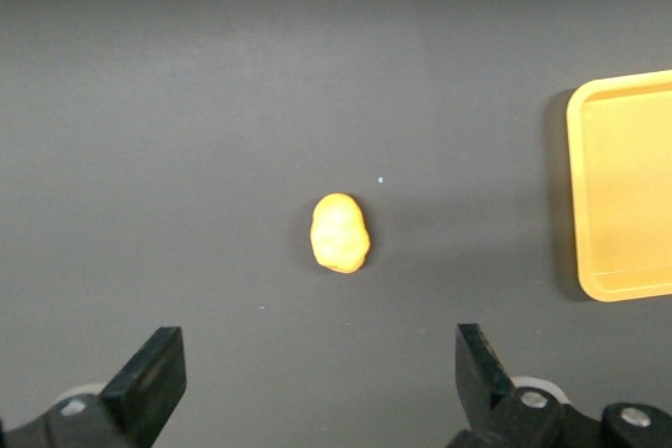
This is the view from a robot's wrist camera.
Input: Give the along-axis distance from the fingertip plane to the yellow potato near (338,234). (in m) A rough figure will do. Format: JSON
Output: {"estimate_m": 0.37}
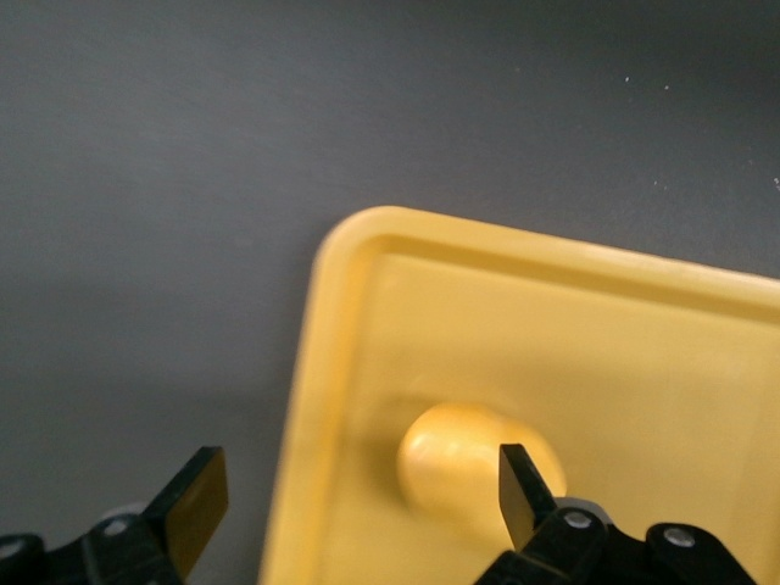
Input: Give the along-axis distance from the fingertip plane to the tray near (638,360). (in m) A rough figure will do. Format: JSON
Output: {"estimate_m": 0.11}
